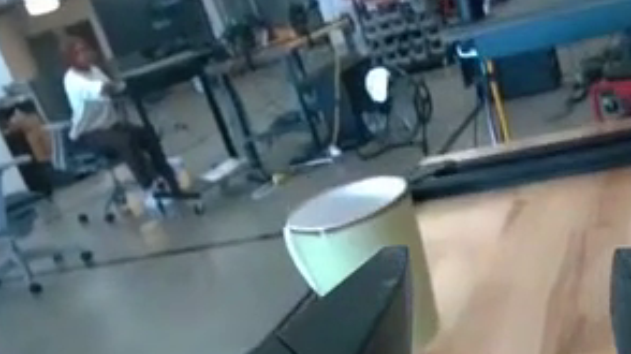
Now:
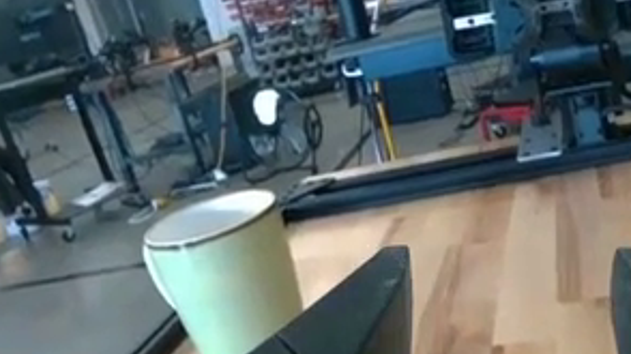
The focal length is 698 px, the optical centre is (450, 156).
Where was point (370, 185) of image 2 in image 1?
[490, 167]
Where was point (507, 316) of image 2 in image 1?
out of view
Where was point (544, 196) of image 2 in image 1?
out of view
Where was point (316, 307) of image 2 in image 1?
on the gripper
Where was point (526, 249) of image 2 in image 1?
out of view
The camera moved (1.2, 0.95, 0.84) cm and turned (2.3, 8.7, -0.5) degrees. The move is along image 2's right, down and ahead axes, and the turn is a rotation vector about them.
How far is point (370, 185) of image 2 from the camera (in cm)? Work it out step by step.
In image 1: (490, 167)
Lens distortion: small
Without the rotation = (490, 167) rotated by (-2.3, -8.7, 0.5) degrees = (384, 195)
Parallax in x = 384 - 370 = 14 px
Pixels from centre = 384 - 450 = -66 px
Depth = (focal length · move right - pixels from centre · move ahead) / parallax = (698 · 1.2 - (-66) · 0.84) / 14 = (837.6 - (-55.44)) / 14 = 893.04 / 14 = 63.8 cm
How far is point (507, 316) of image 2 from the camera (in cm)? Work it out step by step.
In image 1: out of view, so can't triangulate
Depth ≈ 40.4 cm
